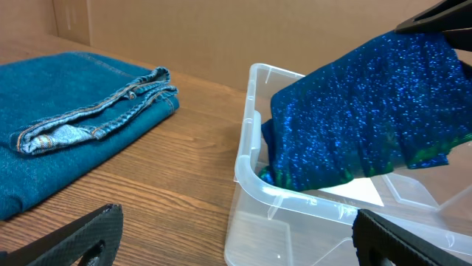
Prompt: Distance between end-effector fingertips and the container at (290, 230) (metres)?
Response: 0.103 m

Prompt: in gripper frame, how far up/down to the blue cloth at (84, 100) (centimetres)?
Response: 3.6 cm down

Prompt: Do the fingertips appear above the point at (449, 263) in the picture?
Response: yes

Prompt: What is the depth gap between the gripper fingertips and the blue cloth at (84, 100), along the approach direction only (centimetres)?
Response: 25.6 cm

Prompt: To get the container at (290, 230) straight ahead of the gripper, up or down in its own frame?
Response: down

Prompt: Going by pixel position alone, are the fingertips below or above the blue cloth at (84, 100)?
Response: below

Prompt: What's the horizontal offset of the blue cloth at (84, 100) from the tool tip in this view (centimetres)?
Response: 21.9 cm left

